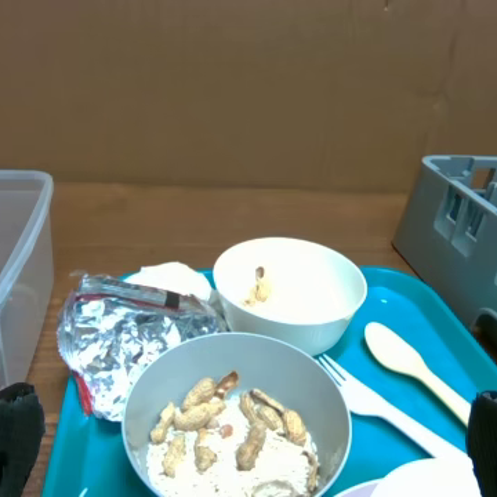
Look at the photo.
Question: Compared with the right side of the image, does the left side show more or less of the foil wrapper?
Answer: more

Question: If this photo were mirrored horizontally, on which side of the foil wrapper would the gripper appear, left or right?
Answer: left

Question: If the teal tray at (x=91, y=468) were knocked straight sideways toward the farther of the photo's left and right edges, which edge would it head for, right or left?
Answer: right

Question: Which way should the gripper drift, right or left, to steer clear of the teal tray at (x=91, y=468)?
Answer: right

